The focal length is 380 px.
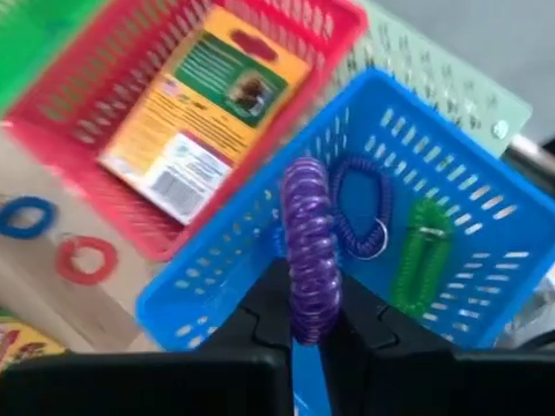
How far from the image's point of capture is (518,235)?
0.540ft

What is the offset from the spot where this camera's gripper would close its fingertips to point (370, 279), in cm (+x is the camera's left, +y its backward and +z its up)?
(-4.2, -9.8, -2.1)

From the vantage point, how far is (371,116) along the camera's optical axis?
18.6 centimetres

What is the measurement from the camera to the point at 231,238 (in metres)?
0.172

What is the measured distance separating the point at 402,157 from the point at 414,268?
5.8 centimetres

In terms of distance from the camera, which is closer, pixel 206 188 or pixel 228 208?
pixel 228 208

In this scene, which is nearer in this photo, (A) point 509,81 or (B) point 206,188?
(B) point 206,188

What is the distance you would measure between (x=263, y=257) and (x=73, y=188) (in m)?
0.098

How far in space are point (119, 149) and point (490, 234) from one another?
0.201 meters

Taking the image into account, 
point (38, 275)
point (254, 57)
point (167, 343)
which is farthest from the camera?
point (38, 275)

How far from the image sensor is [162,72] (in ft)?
0.719

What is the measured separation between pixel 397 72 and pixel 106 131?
182mm

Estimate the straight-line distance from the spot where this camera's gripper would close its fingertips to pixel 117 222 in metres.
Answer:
0.096

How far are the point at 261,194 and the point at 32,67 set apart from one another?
12.8cm

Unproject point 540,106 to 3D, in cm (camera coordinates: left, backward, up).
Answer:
(-86.1, -121.9, 33.2)

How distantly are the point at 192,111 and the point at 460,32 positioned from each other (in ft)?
4.516

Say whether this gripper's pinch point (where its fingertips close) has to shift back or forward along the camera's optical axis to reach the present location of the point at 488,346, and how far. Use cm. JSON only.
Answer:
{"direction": "forward", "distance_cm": 3.9}

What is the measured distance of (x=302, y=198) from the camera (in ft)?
0.259

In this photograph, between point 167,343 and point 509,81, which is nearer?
point 167,343

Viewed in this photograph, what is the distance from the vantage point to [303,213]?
0.078 metres

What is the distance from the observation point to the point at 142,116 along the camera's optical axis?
0.709 ft

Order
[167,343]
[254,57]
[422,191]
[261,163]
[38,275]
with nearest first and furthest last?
[167,343]
[261,163]
[422,191]
[254,57]
[38,275]

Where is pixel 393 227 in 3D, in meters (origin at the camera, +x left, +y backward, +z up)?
(-0.064, -0.208, -0.010)

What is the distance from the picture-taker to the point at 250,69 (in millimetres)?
215

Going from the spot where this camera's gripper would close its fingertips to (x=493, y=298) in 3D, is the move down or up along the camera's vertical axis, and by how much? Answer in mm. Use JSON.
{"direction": "down", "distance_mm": 21}

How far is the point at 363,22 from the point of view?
0.177m

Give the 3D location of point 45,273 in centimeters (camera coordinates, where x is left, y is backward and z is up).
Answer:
(22.1, -35.0, -6.2)
